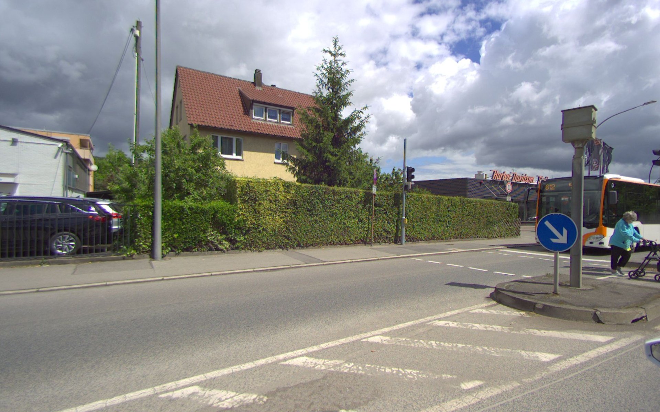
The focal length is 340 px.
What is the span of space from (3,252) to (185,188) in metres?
4.55

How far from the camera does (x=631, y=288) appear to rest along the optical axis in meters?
5.83

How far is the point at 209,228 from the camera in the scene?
9834 millimetres

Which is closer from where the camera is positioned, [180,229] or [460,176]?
[180,229]

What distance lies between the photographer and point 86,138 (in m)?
46.2

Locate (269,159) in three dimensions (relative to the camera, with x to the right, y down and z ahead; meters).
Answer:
(-4.60, -3.45, 24.57)

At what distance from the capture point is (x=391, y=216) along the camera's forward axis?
14.0m

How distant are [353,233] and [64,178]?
23239mm

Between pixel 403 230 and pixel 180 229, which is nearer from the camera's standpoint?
pixel 180 229

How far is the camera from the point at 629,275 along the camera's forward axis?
7909 millimetres

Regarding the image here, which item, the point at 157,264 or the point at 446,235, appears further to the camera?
the point at 446,235

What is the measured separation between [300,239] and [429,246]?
5057 millimetres

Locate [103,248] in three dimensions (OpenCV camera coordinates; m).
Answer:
(-6.53, 1.08, 9.65)

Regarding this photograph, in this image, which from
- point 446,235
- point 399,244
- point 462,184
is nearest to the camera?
point 399,244

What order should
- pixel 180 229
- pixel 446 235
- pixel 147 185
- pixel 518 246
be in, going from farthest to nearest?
pixel 446 235 → pixel 518 246 → pixel 147 185 → pixel 180 229

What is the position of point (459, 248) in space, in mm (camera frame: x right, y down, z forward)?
(4877, 1474, 13017)

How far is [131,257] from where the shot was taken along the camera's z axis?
8.72m

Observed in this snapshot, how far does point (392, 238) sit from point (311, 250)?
178 inches

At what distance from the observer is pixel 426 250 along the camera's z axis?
1186 cm

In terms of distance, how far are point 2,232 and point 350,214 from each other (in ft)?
31.4

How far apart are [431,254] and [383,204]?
124 inches

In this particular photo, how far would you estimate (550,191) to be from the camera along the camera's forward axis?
46.2 ft

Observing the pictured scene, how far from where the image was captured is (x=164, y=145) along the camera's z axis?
934 cm
